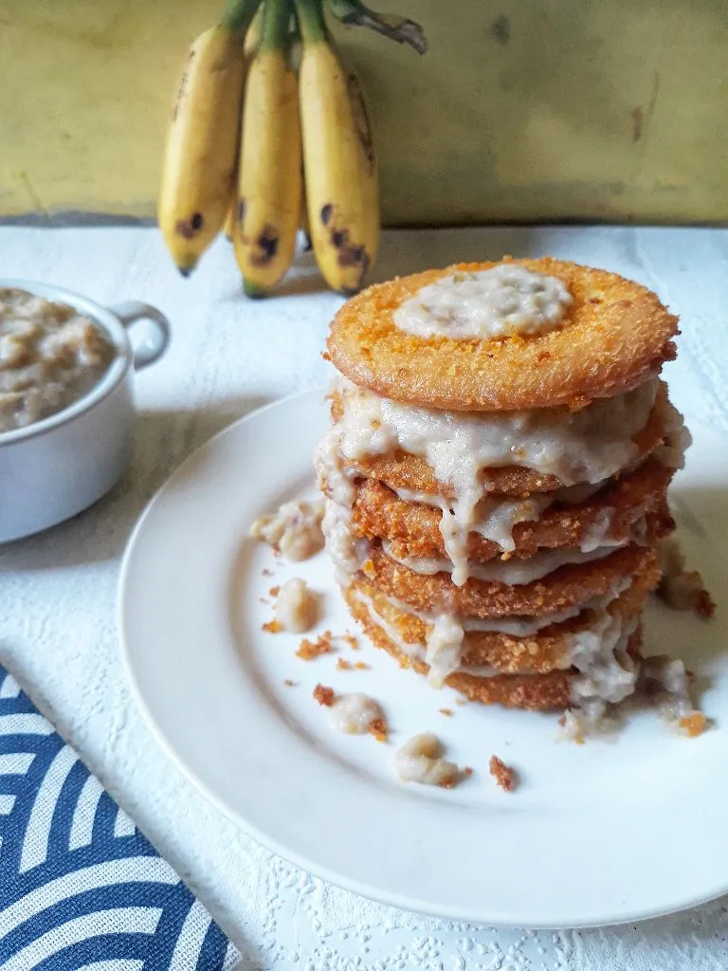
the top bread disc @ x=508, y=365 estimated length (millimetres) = 92
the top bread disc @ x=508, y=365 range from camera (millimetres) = 346
